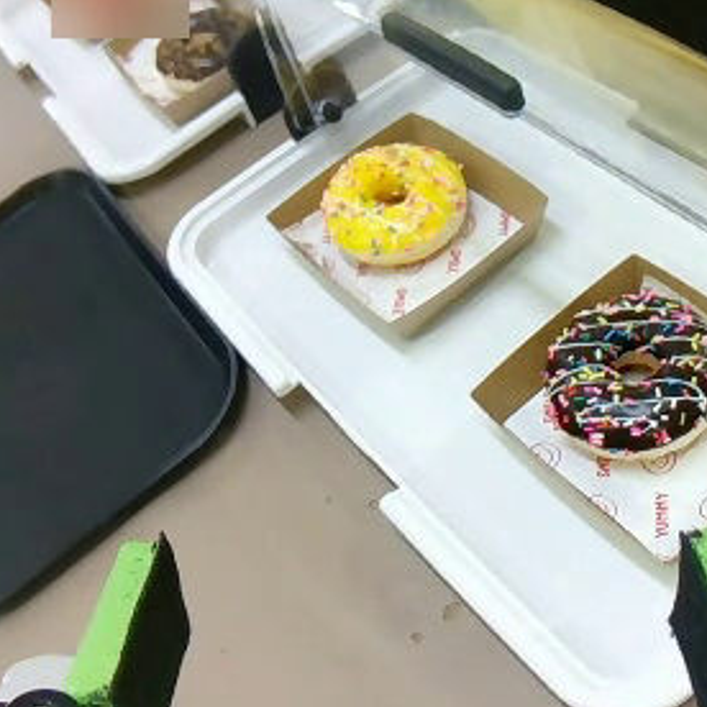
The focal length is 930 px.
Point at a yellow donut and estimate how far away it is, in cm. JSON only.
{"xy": [398, 203], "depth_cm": 57.9}
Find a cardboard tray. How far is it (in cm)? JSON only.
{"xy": [490, 178], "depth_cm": 59.6}
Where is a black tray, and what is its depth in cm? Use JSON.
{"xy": [39, 377], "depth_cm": 59.6}
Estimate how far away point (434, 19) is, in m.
0.473
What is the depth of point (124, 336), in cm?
60.5
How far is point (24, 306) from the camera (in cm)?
64.0
